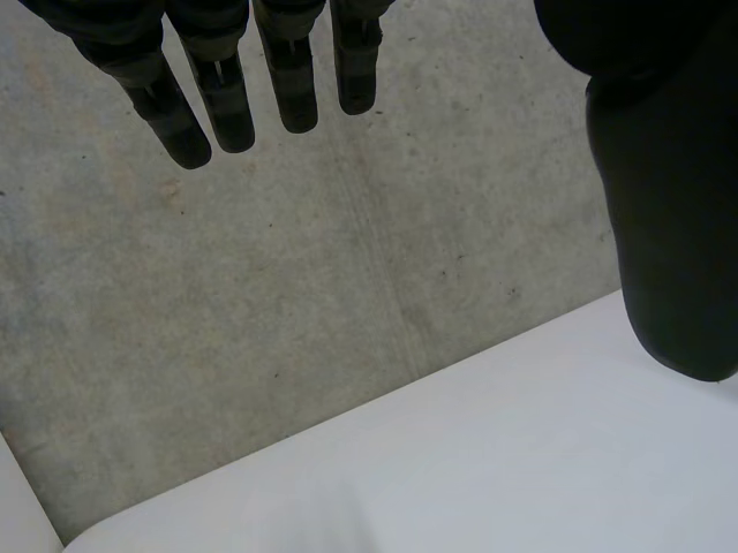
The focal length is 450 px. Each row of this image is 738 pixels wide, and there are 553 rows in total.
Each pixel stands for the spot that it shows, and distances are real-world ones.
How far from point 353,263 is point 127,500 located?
1.588 ft

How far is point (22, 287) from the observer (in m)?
0.595

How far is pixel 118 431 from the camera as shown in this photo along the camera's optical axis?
2.117 feet

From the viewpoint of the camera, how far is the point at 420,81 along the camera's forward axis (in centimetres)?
70.1

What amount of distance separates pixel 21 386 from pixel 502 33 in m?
0.883

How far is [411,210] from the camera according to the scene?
0.720 m

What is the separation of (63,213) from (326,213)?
0.354 m

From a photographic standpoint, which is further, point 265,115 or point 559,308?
point 559,308

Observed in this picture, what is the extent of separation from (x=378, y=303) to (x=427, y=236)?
0.133 meters

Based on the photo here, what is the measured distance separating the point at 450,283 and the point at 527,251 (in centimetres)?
15.3

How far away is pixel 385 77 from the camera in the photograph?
0.687 meters

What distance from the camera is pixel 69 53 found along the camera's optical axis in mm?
580

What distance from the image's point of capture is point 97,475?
0.645m

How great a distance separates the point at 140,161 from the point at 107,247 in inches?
4.92

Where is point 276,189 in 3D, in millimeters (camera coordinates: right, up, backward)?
(-138, 133, -664)

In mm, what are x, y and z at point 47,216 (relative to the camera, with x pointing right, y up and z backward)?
(-427, 85, -594)

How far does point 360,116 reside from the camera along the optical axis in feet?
2.240

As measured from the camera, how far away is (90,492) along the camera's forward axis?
0.645 meters

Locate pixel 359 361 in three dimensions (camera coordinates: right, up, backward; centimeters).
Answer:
(-1.8, -13.0, -72.5)

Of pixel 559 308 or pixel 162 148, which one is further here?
pixel 559 308
